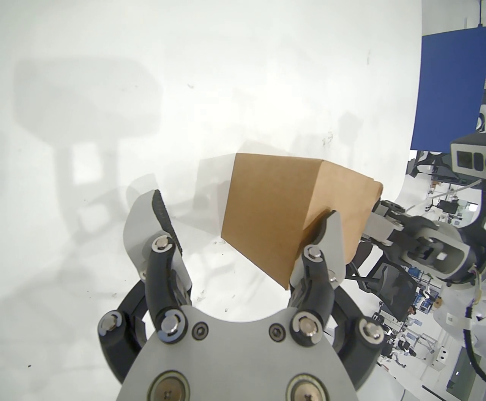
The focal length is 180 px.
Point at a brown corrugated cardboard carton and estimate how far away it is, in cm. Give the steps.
Position in the image: (279, 198)
Edge pixels: (271, 276), (314, 159)
Apparent size = √((314 - 271)² + (276 - 159)²) = 125 px
Actual size ≈ 7.9 cm
Distance = focal length · actual size / apparent size = 180 · 7.9 / 125 = 11.4 cm
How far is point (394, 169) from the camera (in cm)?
43.0
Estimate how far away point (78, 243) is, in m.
0.107
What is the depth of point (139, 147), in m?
0.113
